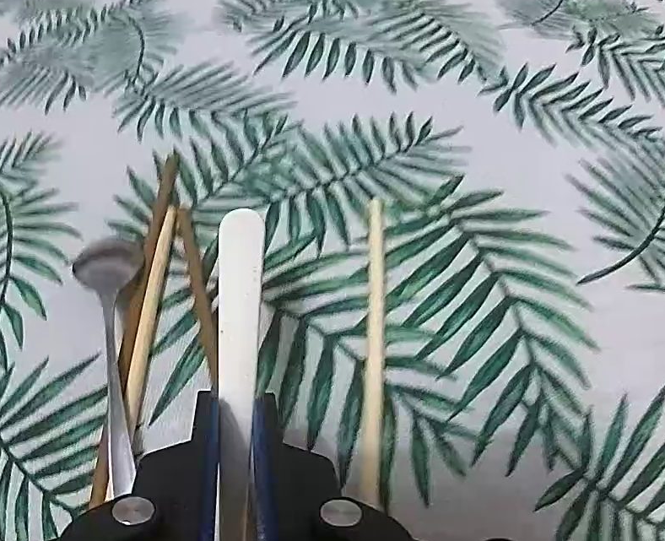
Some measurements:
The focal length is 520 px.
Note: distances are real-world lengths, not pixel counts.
Query: Judging from the image, how far is point x=180, y=497 from point x=98, y=375?
Result: 11cm
Query: What's the range from the camera to point x=180, y=497?
Result: 8cm
Query: Report the depth value at point x=429, y=409.
Result: 16cm
Query: Point x=164, y=411 vs point x=311, y=460, which is nearer the lens?
Result: point x=311, y=460
Query: For my depth test, please say which of point x=3, y=124 and point x=98, y=375 is the farther object.
Result: point x=3, y=124
Query: What's the z-distance of point x=200, y=248 from the camera?
Result: 20cm
